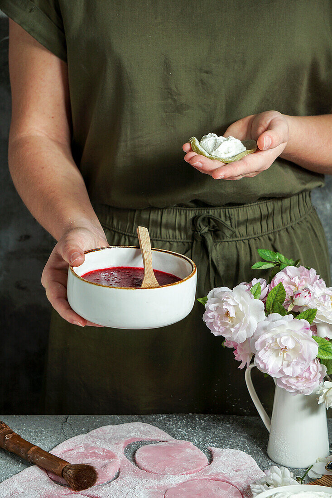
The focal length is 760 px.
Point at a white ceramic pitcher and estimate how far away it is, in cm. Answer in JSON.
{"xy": [293, 427], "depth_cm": 92.8}
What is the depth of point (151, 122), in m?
1.112
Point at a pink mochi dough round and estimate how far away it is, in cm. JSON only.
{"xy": [171, 458], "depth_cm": 94.2}
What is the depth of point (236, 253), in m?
1.150
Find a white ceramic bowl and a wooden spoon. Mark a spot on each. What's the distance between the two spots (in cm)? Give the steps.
White ceramic bowl: pixel (132, 298), depth: about 82.2 cm
Wooden spoon: pixel (146, 259), depth: about 89.4 cm
Gap across the image: about 4.3 cm
Depth gap = 89.4 - 82.2 = 7.2 cm
Total distance = sqrt(gap across the image^2 + depth gap^2) = sqrt(4.3^2 + 7.2^2) = 8.4 cm
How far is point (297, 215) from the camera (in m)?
1.195
